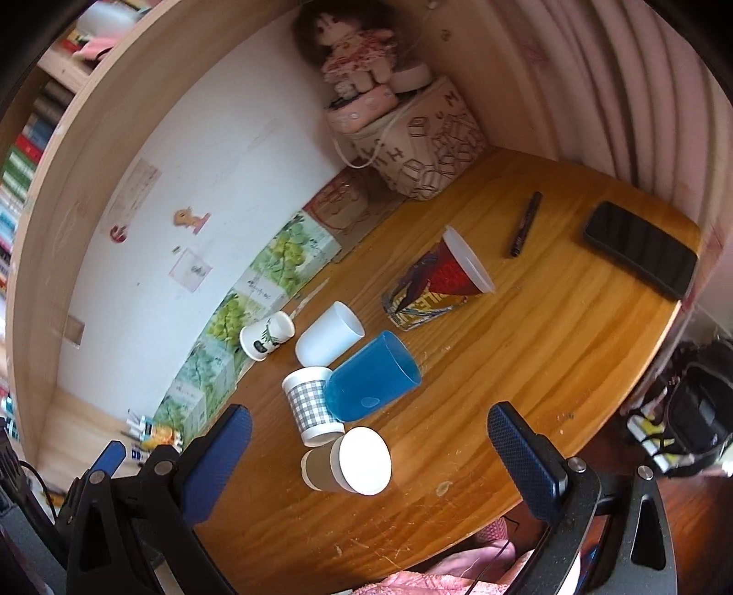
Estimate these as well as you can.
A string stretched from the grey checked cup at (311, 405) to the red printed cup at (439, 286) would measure 190 mm.
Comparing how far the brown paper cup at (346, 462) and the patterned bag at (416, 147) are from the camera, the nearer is the brown paper cup.
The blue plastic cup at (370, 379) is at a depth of 279 mm.
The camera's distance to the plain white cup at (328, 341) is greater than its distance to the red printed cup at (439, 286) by 80 mm.
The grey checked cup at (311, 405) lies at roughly 308 mm from the camera.
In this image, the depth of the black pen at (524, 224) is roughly 295 mm.
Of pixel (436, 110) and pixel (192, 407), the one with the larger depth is pixel (192, 407).
